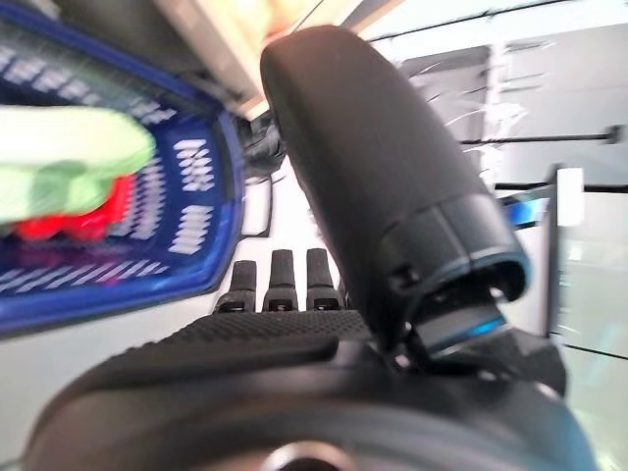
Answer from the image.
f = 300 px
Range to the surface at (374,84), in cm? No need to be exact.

Maybe 7 cm.

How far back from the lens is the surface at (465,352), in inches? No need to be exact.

Looks like 2 in.

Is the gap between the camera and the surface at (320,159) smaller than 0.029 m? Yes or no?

no

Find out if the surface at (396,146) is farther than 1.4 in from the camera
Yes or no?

yes

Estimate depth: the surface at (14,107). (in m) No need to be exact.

Around 0.40 m.

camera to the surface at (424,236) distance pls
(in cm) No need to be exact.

Looks like 5 cm.

